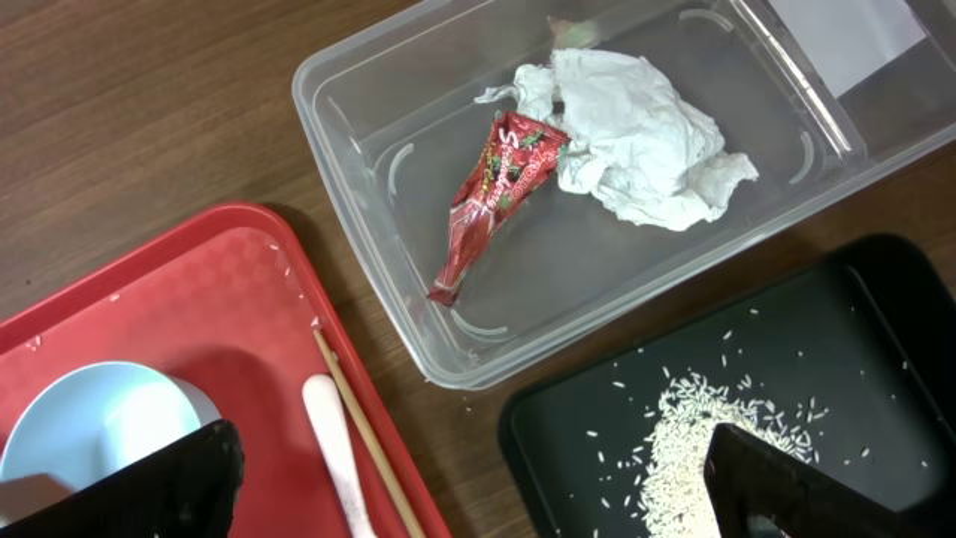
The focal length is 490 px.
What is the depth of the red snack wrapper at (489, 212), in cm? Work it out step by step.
True span ≈ 13.4 cm
Edges: (442, 304), (537, 121)
Apparent span = √((537 - 442)² + (304 - 121)²) = 206 px
Distance from the camera = focal length × true span / apparent span = 490 × 13.4 / 206 = 31.9 cm
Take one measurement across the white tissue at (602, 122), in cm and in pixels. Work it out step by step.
True span ≈ 14.9 cm
Edges: (542, 67), (710, 220)
Apparent span = √((710 - 542)² + (220 - 67)²) = 227 px
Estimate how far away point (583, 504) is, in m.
0.30
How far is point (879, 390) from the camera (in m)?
0.30
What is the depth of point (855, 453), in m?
0.29
